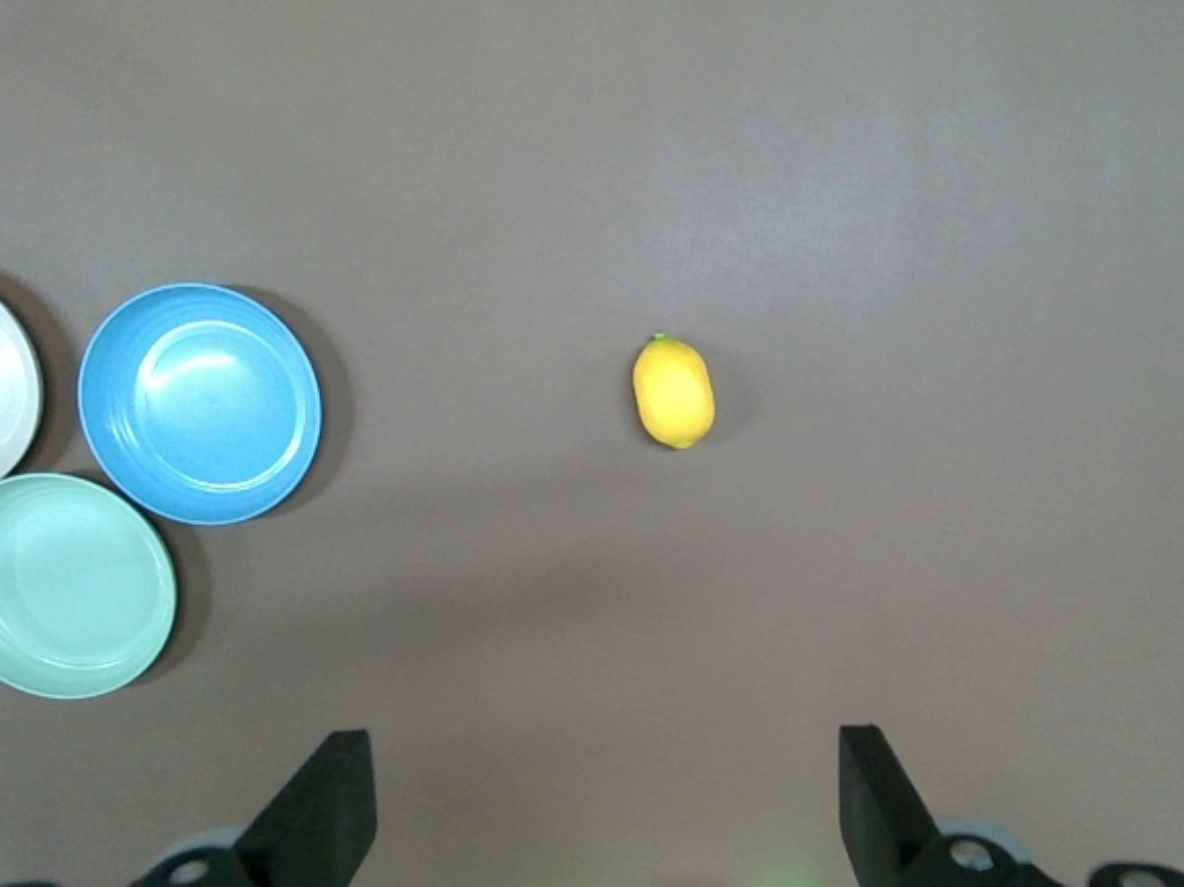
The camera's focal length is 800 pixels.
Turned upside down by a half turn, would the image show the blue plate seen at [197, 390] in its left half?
no

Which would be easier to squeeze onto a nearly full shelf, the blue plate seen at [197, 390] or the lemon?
the lemon

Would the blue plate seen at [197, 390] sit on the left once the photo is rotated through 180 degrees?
no

